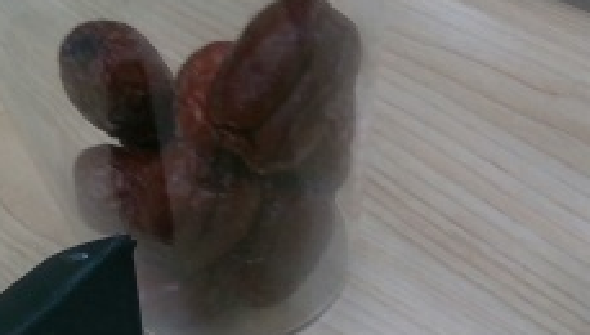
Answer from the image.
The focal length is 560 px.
**Let me know the depth of the point at (x=222, y=24). Measure in millimeters. A rough figure will do.**
Somewhere near 71 millimetres.

**Let me know the depth of the point at (x=209, y=297). Measure in millimeters. A rough figure will do.**
Somewhere near 112 millimetres.

**Let me know the depth of the point at (x=513, y=325). Measure in millimeters. A rough figure will do.**
Somewhere near 125 millimetres.

